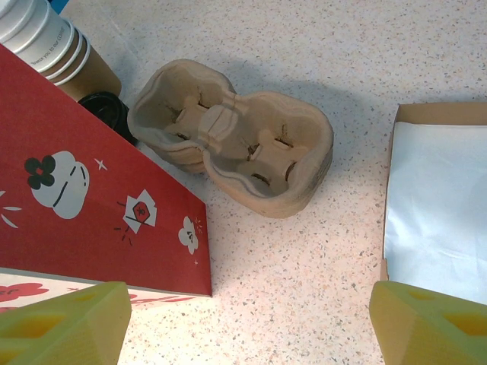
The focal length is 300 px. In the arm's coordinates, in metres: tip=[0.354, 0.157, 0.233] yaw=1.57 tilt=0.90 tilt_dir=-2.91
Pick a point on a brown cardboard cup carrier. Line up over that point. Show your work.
Brown cardboard cup carrier: pixel (236, 144)
Where the gripper would land: (311, 307)
Offset right in the image ~ -0.052 m
Offset up in the image ~ 0.147 m
Image right, in the arm's axes = (cos(yaw), sin(yaw)) = (cos(1.57), sin(1.57)) = (0.001, 1.000)
Image up, in the arm's axes = (-sin(yaw), cos(yaw)) = (-1.000, 0.001)
Move = offset right * image right + offset up * image up = -0.052 * (0.001, 1.000) + 0.147 * (-1.000, 0.001) = (-0.147, -0.052) m
New position = tip + move = (0.354, 0.157) + (-0.147, -0.052) = (0.207, 0.105) m
Length of the move = sqrt((-0.147)**2 + (-0.052)**2) = 0.156 m
Lined up before moving (within 0.02 m)? 0.156 >= 0.02, so no
